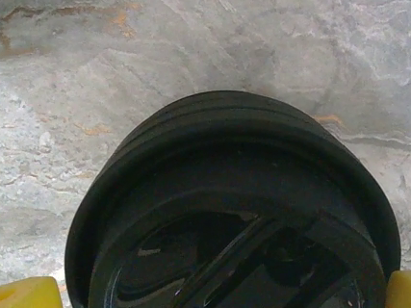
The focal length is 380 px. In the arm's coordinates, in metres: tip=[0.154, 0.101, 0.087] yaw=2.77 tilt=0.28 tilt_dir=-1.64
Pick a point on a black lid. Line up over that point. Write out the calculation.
Black lid: at (233, 237)
Going straight down, the gripper lands at: (223, 292)
Error right in the picture ~ 0.002 m
Error up in the picture ~ 0.019 m
Picture right, in the arm's axes = (cos(yaw), sin(yaw)) = (cos(2.77), sin(2.77)) = (-0.932, 0.363)
Picture up, in the arm's axes = (-sin(yaw), cos(yaw)) = (-0.363, -0.932)
Move = error right * picture right + error up * picture up = 0.002 * (-0.932, 0.363) + 0.019 * (-0.363, -0.932) = (-0.009, -0.017) m
Goal = tip + move = (0.154, 0.101) + (-0.009, -0.017) = (0.145, 0.084) m
Length of the move = sqrt((-0.009)**2 + (-0.017)**2) = 0.019 m
Lined up to begin with (within 0.02 m)? 0.019 < 0.02, so yes
